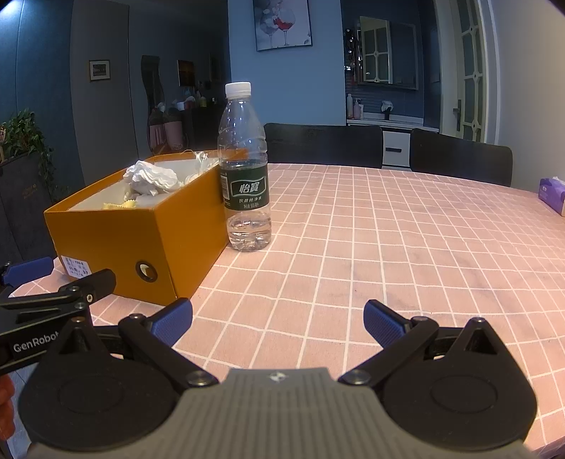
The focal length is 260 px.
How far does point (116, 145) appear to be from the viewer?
6.932 ft

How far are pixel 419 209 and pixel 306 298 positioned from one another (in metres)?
0.34

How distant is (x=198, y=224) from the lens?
0.30m

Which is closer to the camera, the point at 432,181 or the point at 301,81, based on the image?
the point at 432,181

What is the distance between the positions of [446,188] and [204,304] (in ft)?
2.11

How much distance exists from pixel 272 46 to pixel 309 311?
2.07 m

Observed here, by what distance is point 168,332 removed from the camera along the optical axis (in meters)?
0.10

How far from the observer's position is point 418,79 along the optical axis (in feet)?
6.48

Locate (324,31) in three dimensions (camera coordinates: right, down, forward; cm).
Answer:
(31.5, -147.9, 157.2)

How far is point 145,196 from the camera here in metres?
0.37

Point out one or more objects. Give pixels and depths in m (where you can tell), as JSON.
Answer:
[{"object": "purple tissue pack", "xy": [552, 191]}, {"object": "green label", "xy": [244, 168], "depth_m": 0.314}, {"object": "pink checked tablecloth", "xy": [390, 246], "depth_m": 0.362}]

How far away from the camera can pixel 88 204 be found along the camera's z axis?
329 millimetres

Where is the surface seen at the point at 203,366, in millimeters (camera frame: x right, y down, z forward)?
(-69, 118, 202)

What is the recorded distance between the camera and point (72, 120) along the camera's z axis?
1.54m

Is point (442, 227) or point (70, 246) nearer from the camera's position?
point (70, 246)

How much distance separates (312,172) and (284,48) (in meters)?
1.57

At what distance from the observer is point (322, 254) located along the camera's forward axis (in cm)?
35.4

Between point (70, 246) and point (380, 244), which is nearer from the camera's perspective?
point (70, 246)
